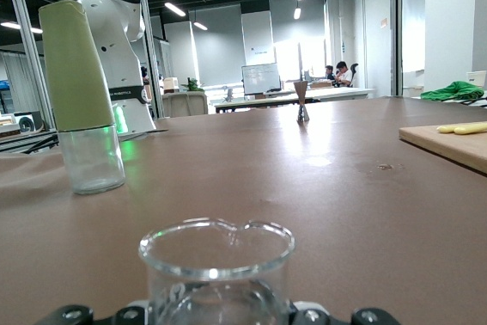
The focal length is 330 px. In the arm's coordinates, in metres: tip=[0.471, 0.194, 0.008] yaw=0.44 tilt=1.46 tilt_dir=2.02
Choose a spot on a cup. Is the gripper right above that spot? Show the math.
Cup: at (220, 303)
Spot straight below the gripper: (236, 318)
Offset right in the picture ≈ -0.003 m
Offset up in the picture ≈ -0.027 m (measured parallel to the ground, though from here the point appears above the landing spot)
Picture right, in the arm's axes = (cos(yaw), sin(yaw)) = (cos(0.44), sin(0.44)) = (0.905, 0.426)
Picture up, in the arm's axes = (-sin(yaw), cos(yaw)) = (-0.426, 0.905)
Move = offset right · picture right + offset up · picture up = -0.003 · (0.905, 0.426) + (-0.027) · (-0.426, 0.905) = (0.009, -0.026) m
Goal = tip + move = (0.471, 0.194) + (0.009, -0.026) = (0.480, 0.168) m
Length of the move = √(0.009² + (-0.026)²) = 0.028 m
Lined up (within 0.02 m)? 0.028 ≥ 0.02, so no
